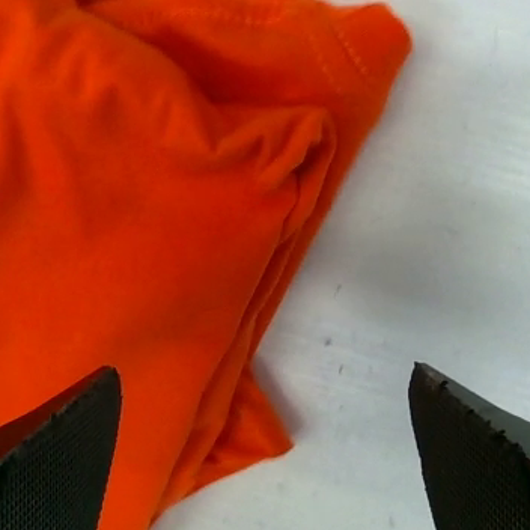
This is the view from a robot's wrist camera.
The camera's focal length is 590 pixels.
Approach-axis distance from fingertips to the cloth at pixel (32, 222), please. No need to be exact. About 49 mm.
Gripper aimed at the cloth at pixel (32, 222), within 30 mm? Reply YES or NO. NO.
